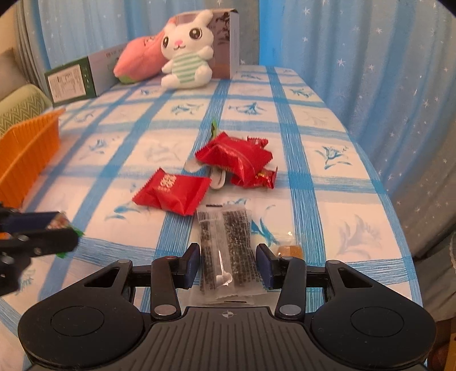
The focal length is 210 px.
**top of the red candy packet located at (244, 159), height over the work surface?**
Its top is 4.1 cm up.

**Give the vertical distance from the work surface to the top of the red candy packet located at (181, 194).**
Its top is 2.6 cm up.

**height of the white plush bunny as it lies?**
It stands 16.0 cm high.

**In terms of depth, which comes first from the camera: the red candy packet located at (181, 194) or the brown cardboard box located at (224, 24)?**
The red candy packet, by the look of it.

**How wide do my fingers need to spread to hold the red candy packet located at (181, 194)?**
Close to 3.5 cm.

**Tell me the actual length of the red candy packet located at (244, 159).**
Probably 6.2 cm.

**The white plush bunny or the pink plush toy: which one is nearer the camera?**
The closer one is the white plush bunny.

